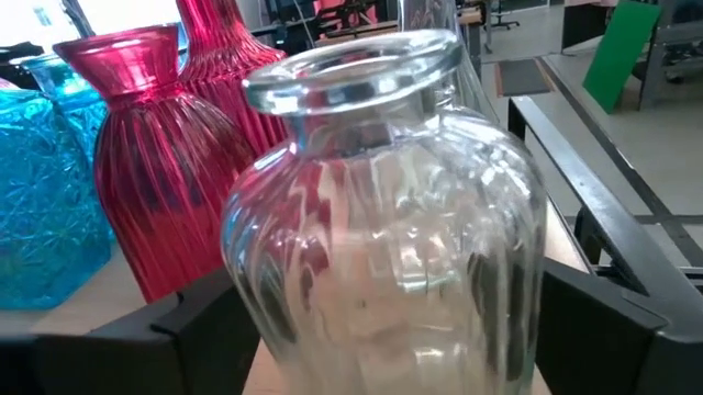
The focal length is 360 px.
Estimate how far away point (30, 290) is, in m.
0.171
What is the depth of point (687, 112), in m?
2.468
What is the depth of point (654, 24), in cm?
238.1
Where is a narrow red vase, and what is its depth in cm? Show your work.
Position in the image: (174, 153)
Edges: (95, 177), (225, 118)
Size in pixels = sqrt((225 - 95)^2 + (177 - 118)^2) = 143 px
True size ≈ 4.6 cm
Distance from the camera = focal length * true size / size in pixels = 360 * 4.6 / 143 = 11.6 cm
